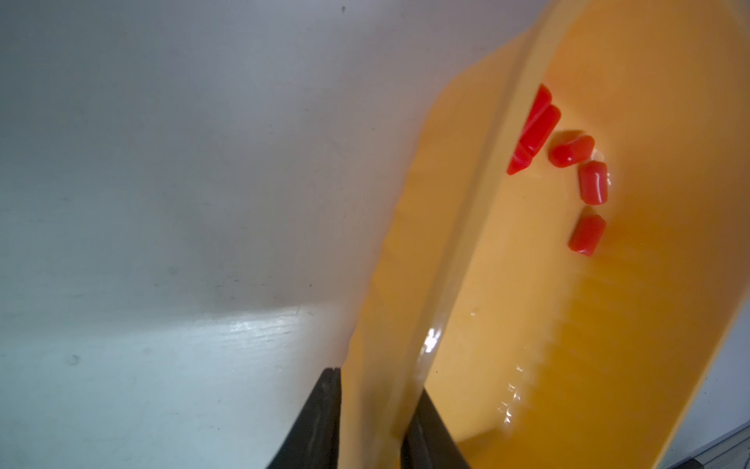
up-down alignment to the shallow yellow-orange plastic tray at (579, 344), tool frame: 4.5 cm down
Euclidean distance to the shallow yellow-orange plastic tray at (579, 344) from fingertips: 14.8 cm
